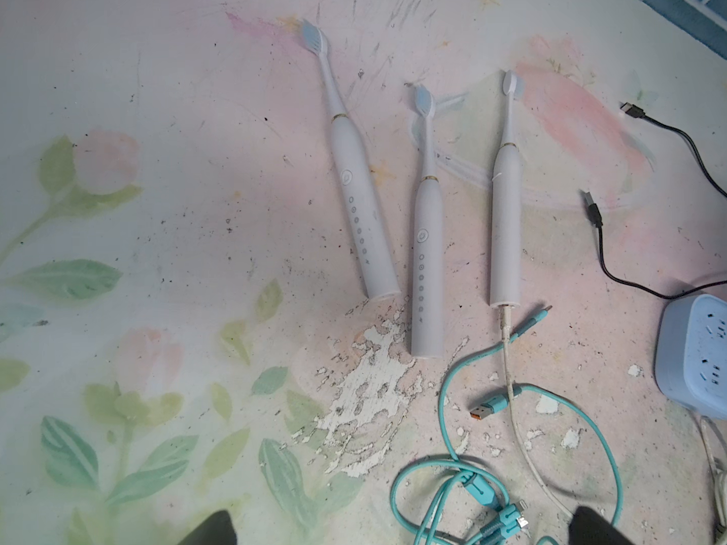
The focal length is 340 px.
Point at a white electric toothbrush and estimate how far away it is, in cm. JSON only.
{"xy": [505, 219], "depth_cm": 28.3}
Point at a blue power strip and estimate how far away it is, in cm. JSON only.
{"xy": [704, 377], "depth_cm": 29.7}
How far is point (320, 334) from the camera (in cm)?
25.2
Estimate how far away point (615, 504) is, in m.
0.29
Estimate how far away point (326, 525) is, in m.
0.23
